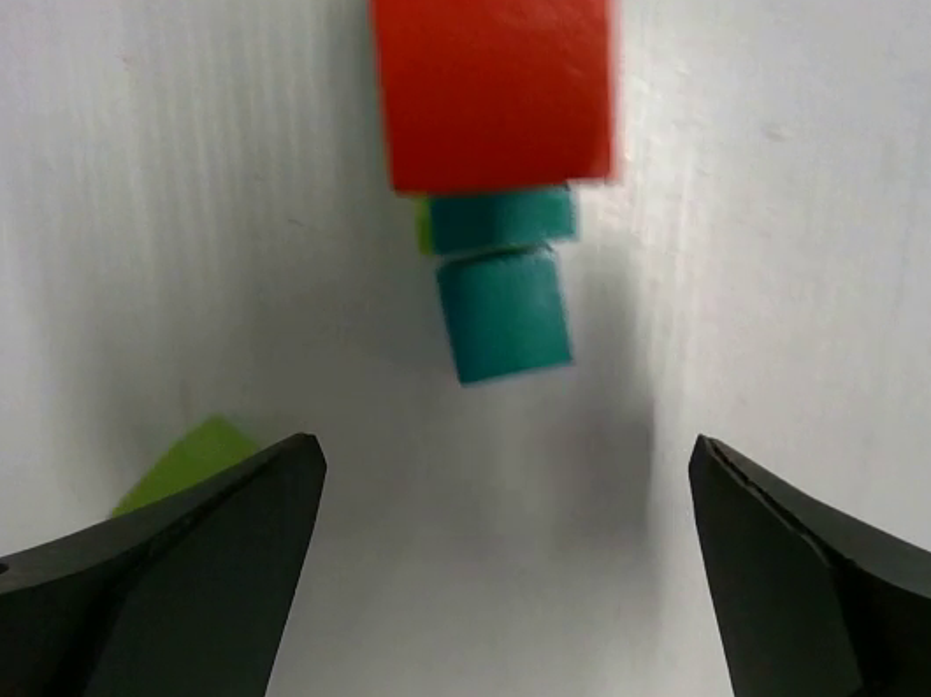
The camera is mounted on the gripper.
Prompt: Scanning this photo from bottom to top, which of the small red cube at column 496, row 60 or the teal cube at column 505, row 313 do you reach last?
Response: the small red cube

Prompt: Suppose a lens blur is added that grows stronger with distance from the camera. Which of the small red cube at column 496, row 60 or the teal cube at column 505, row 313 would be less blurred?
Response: the small red cube

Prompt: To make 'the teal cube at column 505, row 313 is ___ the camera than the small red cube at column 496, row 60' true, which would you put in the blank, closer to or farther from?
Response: farther from

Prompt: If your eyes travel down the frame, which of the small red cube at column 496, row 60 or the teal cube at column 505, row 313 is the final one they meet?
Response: the teal cube

